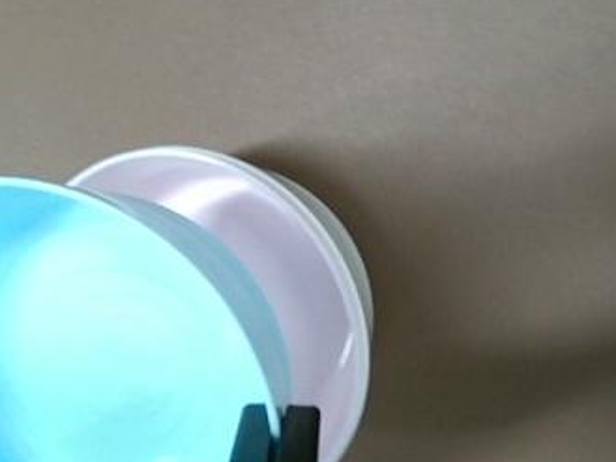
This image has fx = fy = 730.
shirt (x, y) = Not in view
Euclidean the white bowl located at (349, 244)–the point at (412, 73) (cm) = 6
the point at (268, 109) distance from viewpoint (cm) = 25
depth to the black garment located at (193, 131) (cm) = No black garment in this image
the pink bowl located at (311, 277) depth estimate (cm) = 25
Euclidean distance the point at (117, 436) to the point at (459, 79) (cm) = 15
